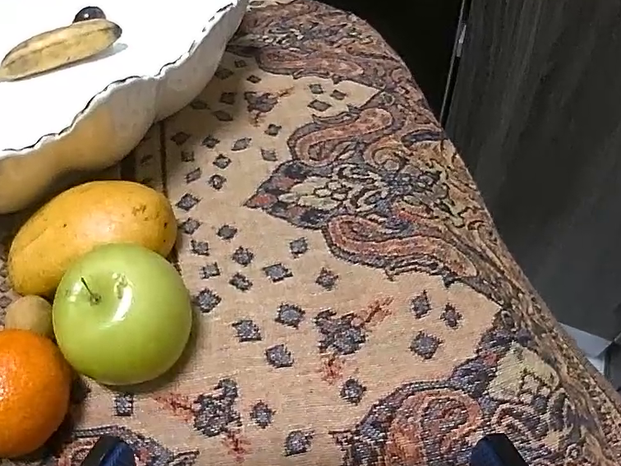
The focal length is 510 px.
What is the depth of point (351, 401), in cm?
17.4
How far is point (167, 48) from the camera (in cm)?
29.2
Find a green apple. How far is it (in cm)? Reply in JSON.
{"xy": [122, 316], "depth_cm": 15.2}
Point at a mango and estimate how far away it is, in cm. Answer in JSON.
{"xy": [86, 216], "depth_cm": 18.2}
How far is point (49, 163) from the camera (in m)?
0.18
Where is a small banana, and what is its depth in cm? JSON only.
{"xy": [63, 45], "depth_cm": 27.6}
